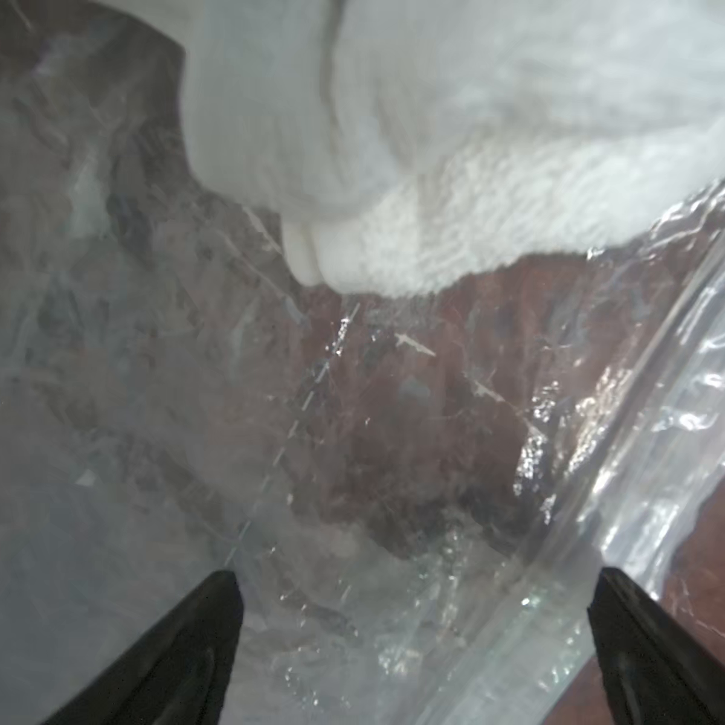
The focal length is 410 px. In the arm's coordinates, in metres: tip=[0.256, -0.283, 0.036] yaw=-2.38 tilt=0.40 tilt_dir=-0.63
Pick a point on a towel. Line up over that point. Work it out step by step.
Towel: at (464, 157)
Where the gripper would land: (421, 536)
Gap right in the picture ≈ 0.009 m
Gap up in the picture ≈ 0.078 m
Picture right, in the arm's axes = (cos(yaw), sin(yaw)) = (cos(-2.38), sin(-2.38)) = (-0.724, -0.690)
Picture up, in the arm's axes = (-sin(yaw), cos(yaw)) = (0.690, -0.724)
Move = gap right × picture right + gap up × picture up = 0.009 × (-0.724, -0.690) + 0.078 × (0.690, -0.724) = (0.047, -0.063) m
Goal = tip + move = (0.256, -0.283) + (0.047, -0.063) = (0.303, -0.346) m
Distance to move = √(0.047² + (-0.063)²) = 0.079 m
Already lined up (within 0.02 m)? 0.079 ≥ 0.02, so no
